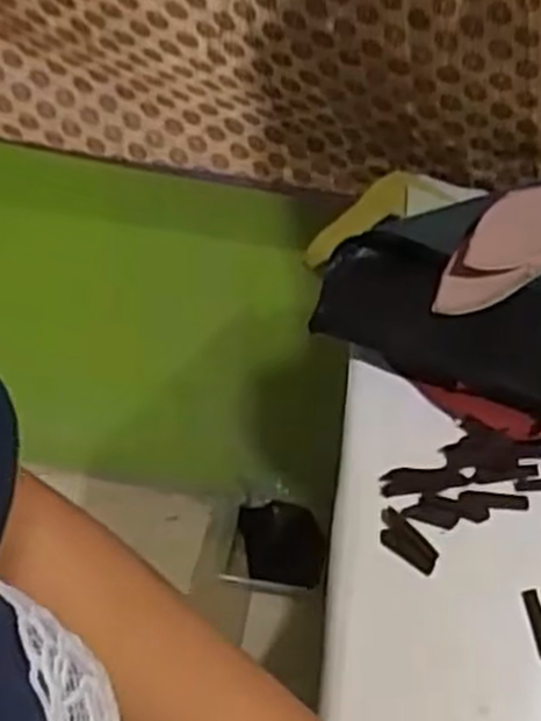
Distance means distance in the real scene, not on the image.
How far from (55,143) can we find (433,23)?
0.361m

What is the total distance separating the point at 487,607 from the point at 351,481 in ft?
0.353

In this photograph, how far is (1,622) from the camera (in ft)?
0.749

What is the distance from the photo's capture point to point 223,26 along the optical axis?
665 millimetres

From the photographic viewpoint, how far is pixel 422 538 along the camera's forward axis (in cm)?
50.7

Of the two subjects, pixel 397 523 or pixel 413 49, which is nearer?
pixel 397 523

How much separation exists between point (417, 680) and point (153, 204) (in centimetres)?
55.8

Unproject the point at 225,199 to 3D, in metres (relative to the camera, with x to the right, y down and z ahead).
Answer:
(-0.038, -0.145, 0.835)

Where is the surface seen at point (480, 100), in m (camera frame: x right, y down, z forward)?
(0.152, -0.187, 0.646)

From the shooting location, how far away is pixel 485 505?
51.7cm

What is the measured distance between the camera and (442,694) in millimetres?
457

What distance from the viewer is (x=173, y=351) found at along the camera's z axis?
1117mm

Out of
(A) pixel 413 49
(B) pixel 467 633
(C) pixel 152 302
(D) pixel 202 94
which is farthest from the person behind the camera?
(C) pixel 152 302

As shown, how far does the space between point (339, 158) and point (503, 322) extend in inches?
10.36

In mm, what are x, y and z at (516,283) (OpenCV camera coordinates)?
(159, -49, 569)

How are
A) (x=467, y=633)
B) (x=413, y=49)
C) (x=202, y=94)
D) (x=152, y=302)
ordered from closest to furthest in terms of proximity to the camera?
(x=467, y=633)
(x=413, y=49)
(x=202, y=94)
(x=152, y=302)

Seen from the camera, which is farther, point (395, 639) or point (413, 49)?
point (413, 49)

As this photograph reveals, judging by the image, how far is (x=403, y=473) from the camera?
53.0 cm

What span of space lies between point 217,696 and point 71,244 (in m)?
0.696

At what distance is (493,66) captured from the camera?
2.038 ft

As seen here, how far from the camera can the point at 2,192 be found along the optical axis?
934 mm

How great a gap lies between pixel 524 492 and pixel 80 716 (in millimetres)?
343

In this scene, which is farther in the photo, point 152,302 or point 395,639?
point 152,302
